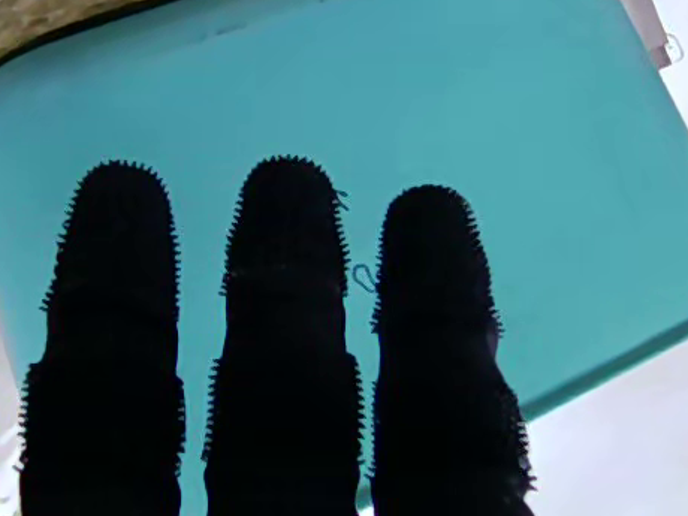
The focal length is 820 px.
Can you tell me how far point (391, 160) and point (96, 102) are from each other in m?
0.084

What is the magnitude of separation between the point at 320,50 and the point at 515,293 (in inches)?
3.54

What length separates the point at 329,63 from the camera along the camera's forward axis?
9.30 inches

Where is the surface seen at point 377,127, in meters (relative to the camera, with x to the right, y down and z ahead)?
(0.009, -0.038, 0.238)

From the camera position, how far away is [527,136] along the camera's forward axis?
254 mm

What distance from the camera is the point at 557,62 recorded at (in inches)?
10.37

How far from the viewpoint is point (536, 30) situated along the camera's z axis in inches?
10.34

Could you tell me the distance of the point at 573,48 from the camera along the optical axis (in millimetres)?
267

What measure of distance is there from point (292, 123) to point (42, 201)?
0.236ft

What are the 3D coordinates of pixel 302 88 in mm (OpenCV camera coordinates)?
(-12, -48, 232)

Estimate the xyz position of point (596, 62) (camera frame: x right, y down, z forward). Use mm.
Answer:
(80, -63, 270)

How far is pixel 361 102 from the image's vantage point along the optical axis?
23.8cm

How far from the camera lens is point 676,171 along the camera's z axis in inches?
10.66

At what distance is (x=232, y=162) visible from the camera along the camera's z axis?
0.733ft

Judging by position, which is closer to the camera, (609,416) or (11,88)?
(11,88)

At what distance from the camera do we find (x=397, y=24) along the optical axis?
245 mm

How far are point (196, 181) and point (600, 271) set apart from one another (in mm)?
123

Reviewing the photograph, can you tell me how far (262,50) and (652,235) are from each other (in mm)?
132

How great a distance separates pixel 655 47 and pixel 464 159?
53.5 centimetres
